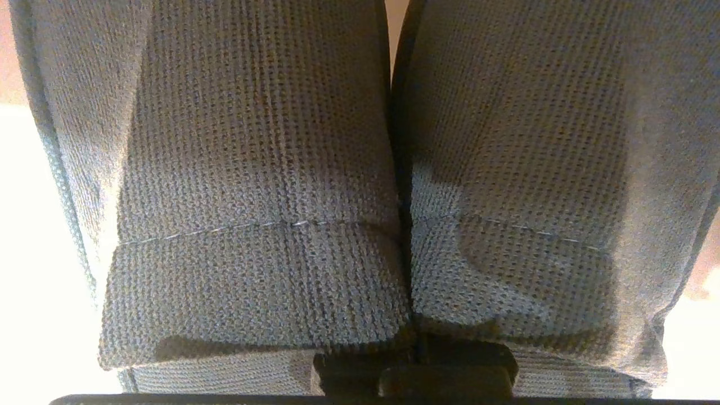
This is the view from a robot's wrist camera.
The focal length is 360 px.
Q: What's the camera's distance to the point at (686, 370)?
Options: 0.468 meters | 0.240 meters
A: 0.240 meters
